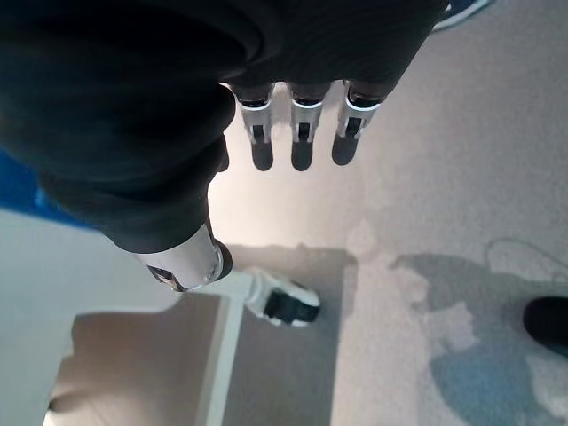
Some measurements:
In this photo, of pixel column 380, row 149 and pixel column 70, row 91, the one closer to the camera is pixel column 70, row 91.
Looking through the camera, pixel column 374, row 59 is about 7.6 centimeters away.
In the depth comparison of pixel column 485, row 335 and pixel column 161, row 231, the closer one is pixel column 161, row 231.
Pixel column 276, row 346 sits 57.3 centimeters from the camera.
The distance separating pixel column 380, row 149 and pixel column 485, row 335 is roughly 33.8 centimeters.
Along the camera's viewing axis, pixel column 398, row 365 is 41.6 centimeters out.
